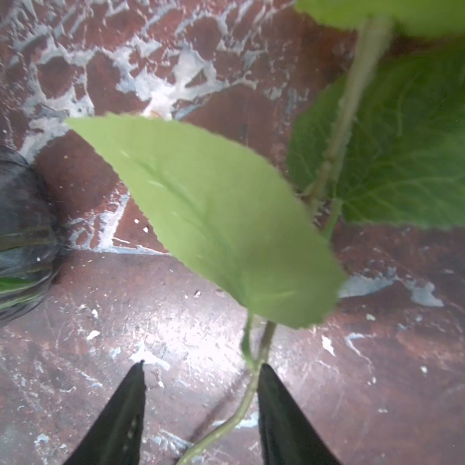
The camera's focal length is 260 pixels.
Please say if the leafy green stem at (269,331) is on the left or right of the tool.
From what I can see, right.
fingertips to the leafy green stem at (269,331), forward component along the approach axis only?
It's 3 cm.
